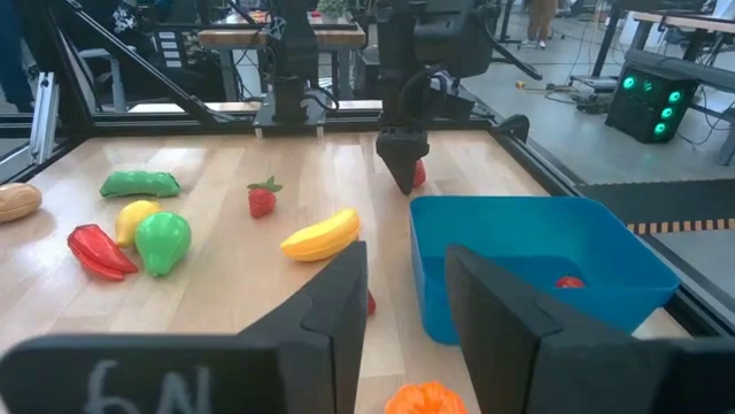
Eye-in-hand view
* **the tupperware at (540, 270) sideways distance from gripper:** 16 centimeters right.
* **tool-frame up/down offset to the tupperware at (540, 270):** 13 centimeters down.
